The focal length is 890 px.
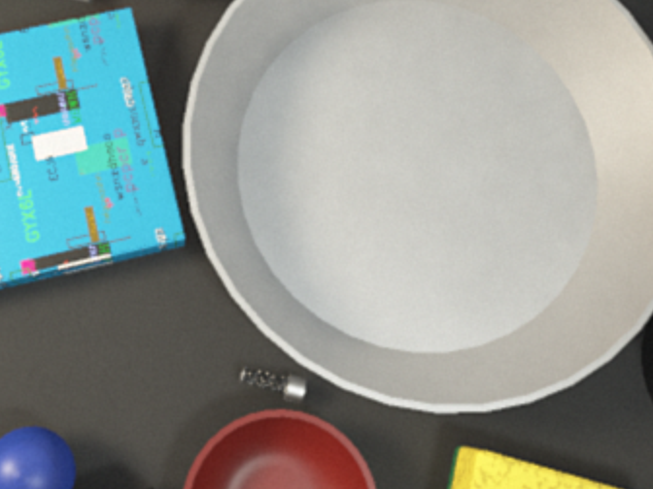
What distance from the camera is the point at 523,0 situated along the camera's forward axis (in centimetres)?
46.5

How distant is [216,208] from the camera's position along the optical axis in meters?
0.415

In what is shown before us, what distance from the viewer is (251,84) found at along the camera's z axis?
1.471 feet

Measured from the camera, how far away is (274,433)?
42.0cm

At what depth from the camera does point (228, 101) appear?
1.421ft
